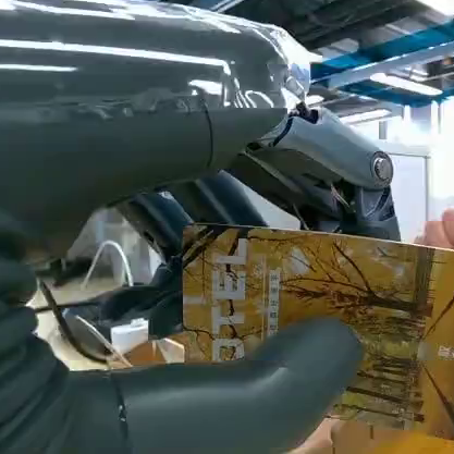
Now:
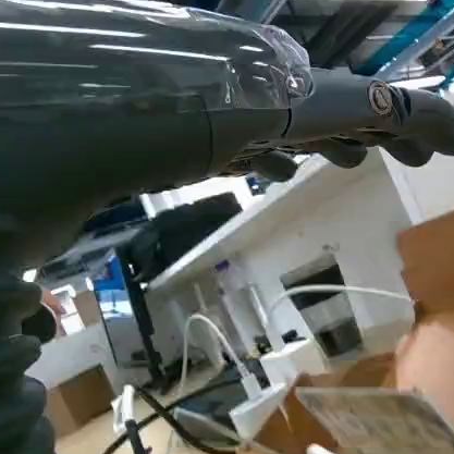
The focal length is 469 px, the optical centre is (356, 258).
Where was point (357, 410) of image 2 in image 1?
[177, 358]
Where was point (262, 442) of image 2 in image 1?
[128, 359]
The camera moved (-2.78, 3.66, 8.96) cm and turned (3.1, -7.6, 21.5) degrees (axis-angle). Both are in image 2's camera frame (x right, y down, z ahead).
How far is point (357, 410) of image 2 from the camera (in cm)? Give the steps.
Match in image 1: (177, 358)
Lens distortion: small
Without the rotation = (177, 358) rotated by (-3.1, 7.6, -21.5) degrees = (294, 427)
Disparity in x = 294 - 357 = -63 px
Pixels from centre = 294 - 356 = -62 px
Depth = (focal length * move right - pixels from centre * move ahead) / disparity = (469 * (-2.78) - (-62) * 8.96) / (-63) = (-1303.82 - (-555.52)) / (-63) = -748.3 / (-63) = 11.9 cm
